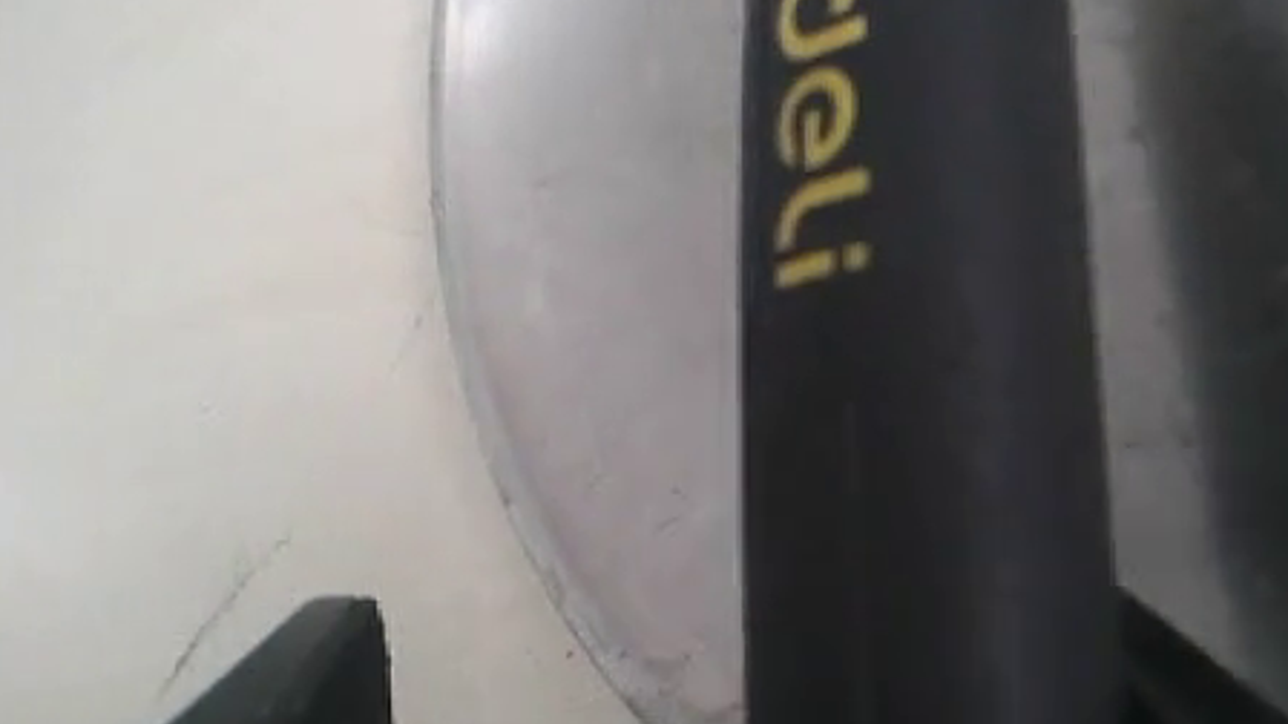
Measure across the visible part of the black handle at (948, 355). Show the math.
True size ≈ 2.5 cm
Edges: (743, 359), (1094, 353)
Size in pixels = √((1094 - 743)² + (359 - 353)²) = 351 px
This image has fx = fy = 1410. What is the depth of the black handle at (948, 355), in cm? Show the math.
Depth = focal length · true size / size in pixels = 1410 · 2.5 / 351 = 10.0 cm
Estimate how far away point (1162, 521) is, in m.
0.134
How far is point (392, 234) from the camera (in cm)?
25.4
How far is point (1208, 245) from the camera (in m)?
0.135
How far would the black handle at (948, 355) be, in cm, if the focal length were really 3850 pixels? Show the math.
Depth = focal length · true size / size in pixels = 3850 · 2.5 / 351 = 27.4 cm
